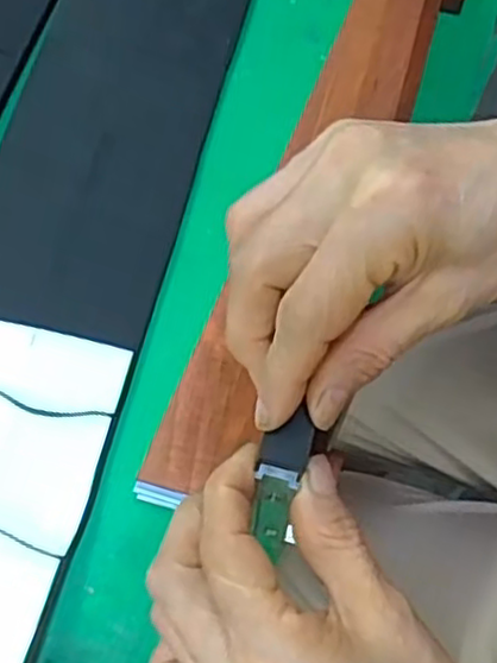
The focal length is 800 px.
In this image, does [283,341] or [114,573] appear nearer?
[283,341]

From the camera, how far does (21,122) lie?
400mm

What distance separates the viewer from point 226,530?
22.5cm

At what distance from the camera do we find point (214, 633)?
0.22m

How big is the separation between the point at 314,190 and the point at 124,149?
0.19m

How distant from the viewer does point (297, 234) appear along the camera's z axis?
9.00 inches

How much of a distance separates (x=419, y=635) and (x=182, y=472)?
0.422 ft

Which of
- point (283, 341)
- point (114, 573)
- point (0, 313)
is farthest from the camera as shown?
point (0, 313)

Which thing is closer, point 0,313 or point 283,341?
point 283,341

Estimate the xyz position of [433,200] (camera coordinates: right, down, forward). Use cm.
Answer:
(4.8, -3.3, 21.1)

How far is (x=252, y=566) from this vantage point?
0.715 ft

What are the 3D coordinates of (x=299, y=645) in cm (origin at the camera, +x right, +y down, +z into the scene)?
(1.3, 8.2, 20.4)

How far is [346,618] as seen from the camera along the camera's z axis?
222mm

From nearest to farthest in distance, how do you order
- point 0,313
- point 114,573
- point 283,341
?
point 283,341 < point 114,573 < point 0,313

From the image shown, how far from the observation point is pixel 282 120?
421 millimetres

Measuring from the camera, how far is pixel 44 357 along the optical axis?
35.4 cm

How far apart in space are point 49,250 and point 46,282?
1.6 cm

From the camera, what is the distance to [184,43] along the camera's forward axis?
431 millimetres

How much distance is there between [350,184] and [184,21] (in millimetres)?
253

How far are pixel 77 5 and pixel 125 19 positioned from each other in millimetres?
27

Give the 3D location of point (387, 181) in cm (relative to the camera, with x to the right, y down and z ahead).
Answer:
(3.5, -3.8, 20.9)

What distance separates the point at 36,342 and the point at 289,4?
0.775 feet
